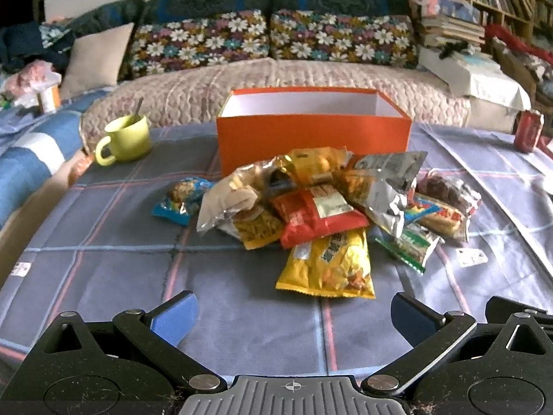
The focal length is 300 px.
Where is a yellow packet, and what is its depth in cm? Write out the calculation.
Location: (330, 266)
Opposite edges: (280, 275), (370, 262)
Size in pixels = sqrt((370 - 280)^2 + (275 - 262)^2) = 91 px
Actual size: about 9.4 cm
Distance from the camera = focal length * actual size / size in pixels = 300 * 9.4 / 91 = 31.0 cm
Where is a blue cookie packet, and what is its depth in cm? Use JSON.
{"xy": [181, 204], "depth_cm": 38.0}
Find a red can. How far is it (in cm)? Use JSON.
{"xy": [530, 124], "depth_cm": 56.8}
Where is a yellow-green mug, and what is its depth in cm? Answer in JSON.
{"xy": [127, 140], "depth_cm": 49.5}
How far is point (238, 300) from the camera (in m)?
0.291
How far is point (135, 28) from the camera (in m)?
1.224
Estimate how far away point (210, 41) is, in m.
1.250
